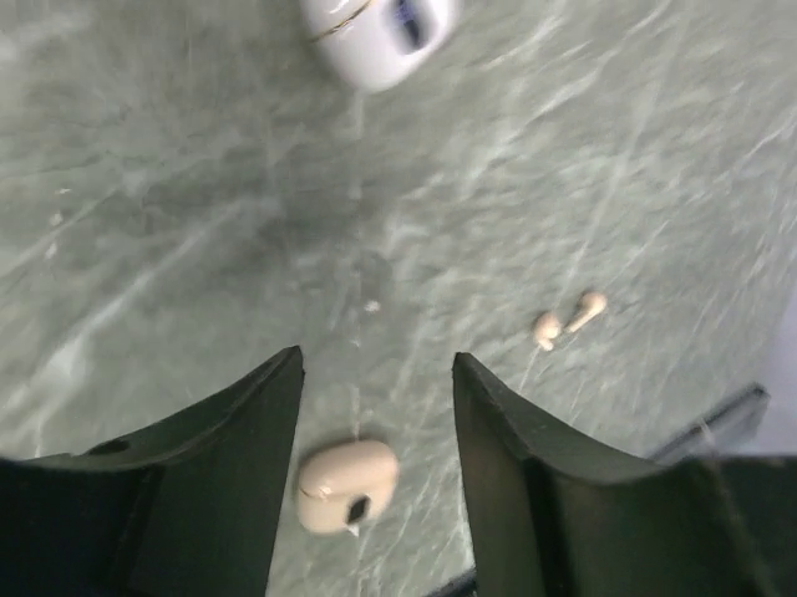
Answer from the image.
<question>Exceeds 3 centimetres in width: the beige charging case near (x=346, y=481)? (Y/N)</question>
<answer>Y</answer>
